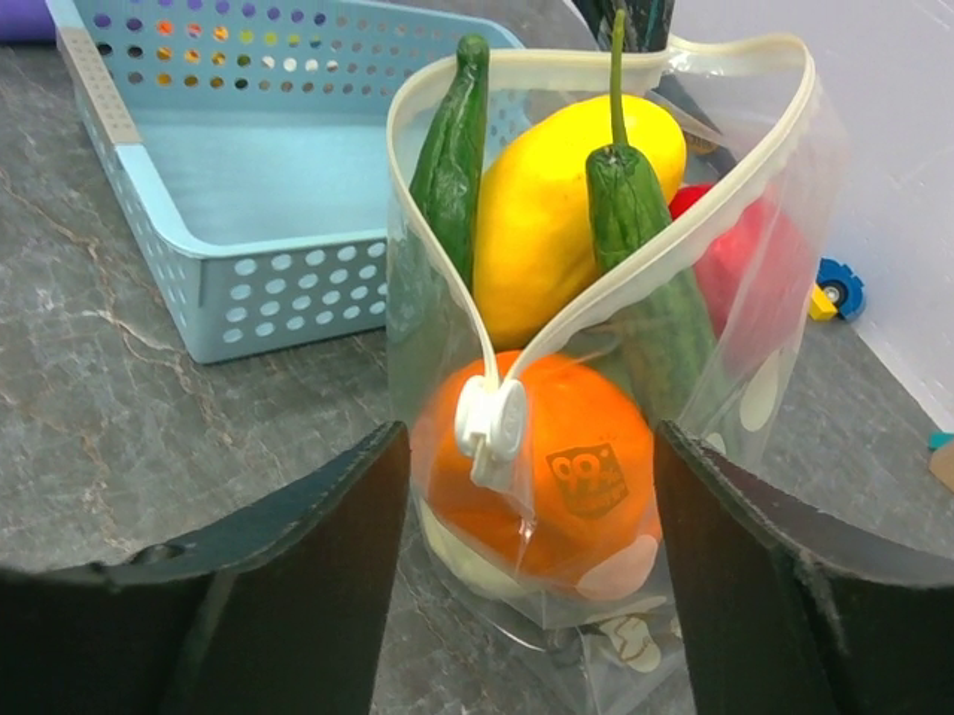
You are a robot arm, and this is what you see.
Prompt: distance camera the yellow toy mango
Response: Depth: 0.202m.

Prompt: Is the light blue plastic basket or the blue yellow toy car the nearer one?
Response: The light blue plastic basket, by the look of it.

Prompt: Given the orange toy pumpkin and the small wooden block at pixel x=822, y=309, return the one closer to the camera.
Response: The orange toy pumpkin, it seems.

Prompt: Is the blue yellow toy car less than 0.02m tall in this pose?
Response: no

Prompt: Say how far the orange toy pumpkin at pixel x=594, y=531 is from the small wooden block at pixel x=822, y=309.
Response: 0.498m or so.

